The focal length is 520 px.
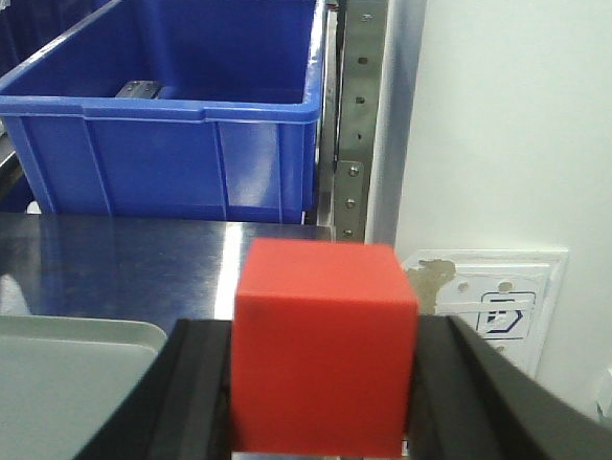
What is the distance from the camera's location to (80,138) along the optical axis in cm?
54.3

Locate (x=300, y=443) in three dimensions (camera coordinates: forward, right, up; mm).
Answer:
(103, -1, -42)

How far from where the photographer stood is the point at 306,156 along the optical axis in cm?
55.0

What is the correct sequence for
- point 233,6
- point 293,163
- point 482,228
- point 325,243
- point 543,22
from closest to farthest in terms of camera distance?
point 325,243
point 293,163
point 543,22
point 482,228
point 233,6

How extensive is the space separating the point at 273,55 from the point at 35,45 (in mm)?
481

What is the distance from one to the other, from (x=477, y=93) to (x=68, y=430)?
2.001 feet

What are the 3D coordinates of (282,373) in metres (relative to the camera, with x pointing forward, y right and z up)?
(0.097, -0.004, -0.027)

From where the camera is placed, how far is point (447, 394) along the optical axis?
9.5cm

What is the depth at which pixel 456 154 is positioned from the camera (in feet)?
2.437

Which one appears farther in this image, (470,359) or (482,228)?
(482,228)

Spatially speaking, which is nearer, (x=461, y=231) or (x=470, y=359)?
(x=470, y=359)

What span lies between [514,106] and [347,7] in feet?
0.907

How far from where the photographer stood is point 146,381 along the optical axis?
0.094m

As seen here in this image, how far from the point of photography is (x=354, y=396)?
9.9 cm

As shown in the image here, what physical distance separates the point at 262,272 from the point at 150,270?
0.431 meters

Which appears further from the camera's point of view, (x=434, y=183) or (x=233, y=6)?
(x=233, y=6)

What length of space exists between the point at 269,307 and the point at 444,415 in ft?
0.120

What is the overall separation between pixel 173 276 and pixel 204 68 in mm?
555

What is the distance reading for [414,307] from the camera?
9.3cm

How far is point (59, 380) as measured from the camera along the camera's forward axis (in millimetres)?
379

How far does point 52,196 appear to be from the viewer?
1.945ft

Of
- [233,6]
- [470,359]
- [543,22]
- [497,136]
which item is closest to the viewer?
[470,359]

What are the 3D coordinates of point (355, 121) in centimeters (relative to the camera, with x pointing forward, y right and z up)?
(64.1, 6.1, 13.6)
